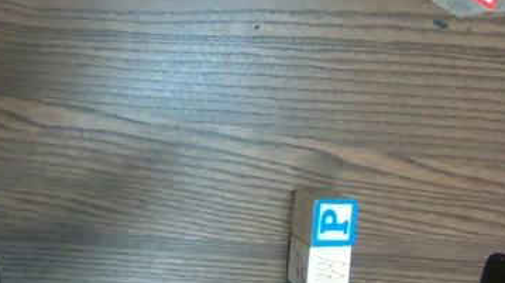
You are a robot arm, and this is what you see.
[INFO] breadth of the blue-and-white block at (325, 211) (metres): 0.040
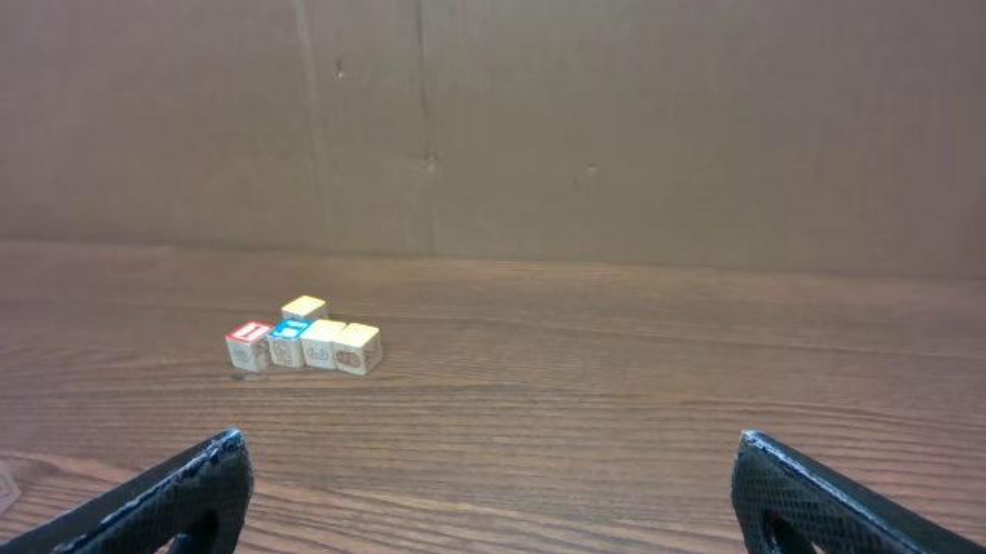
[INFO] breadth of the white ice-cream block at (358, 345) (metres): 0.040
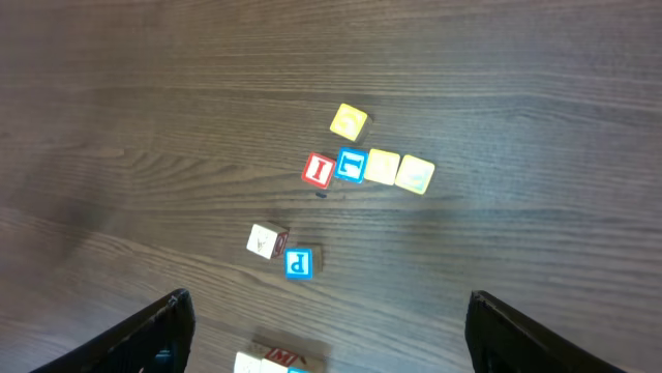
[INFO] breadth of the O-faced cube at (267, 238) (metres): 0.037
